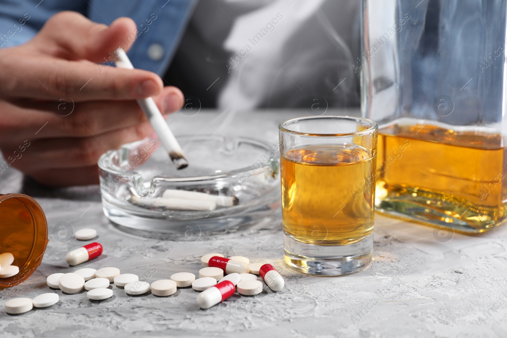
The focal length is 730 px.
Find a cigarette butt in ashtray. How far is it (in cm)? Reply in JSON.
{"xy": [174, 203], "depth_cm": 38.0}
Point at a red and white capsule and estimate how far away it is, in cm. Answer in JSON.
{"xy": [228, 265], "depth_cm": 33.9}
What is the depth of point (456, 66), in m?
0.355
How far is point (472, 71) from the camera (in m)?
0.351
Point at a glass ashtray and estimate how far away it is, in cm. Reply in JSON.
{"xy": [203, 175], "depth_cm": 37.3}
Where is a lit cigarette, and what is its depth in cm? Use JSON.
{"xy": [155, 118], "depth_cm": 41.6}
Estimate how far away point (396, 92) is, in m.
0.378
